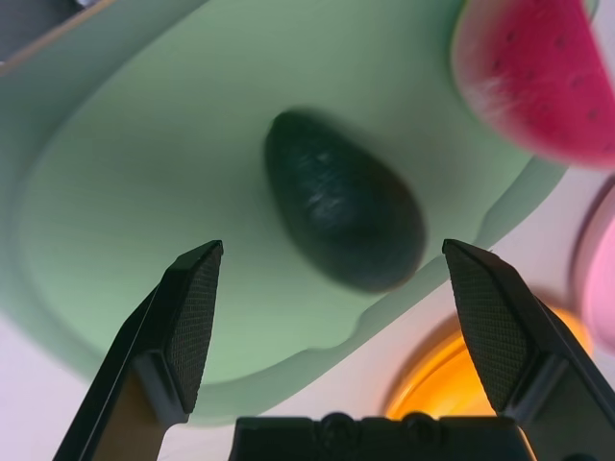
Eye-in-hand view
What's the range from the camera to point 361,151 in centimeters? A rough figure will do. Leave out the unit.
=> 19
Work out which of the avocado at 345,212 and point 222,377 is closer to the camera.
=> avocado at 345,212
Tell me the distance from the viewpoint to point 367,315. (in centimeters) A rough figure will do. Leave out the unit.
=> 22
